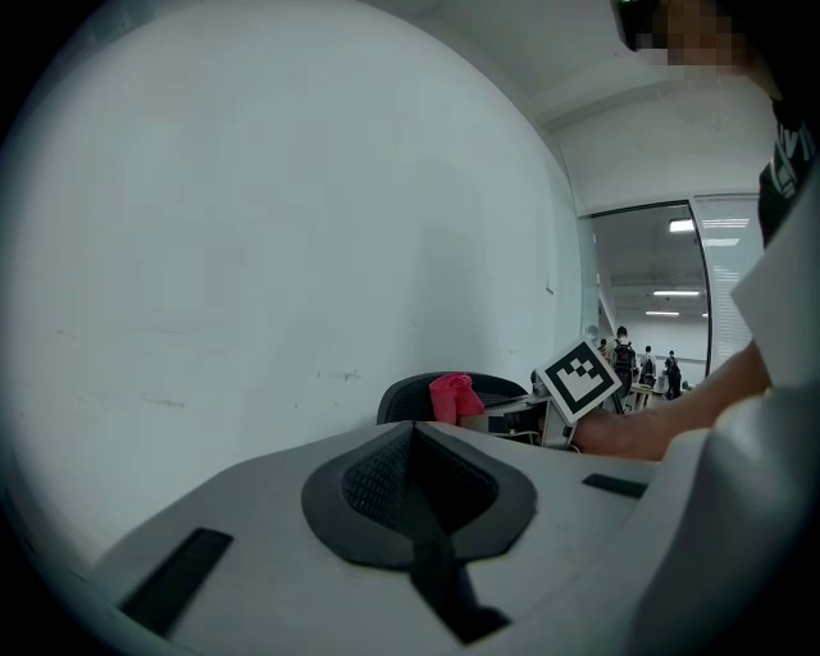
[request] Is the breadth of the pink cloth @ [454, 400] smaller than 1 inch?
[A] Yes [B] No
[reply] B
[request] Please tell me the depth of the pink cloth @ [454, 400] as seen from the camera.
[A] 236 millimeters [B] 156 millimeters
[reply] A
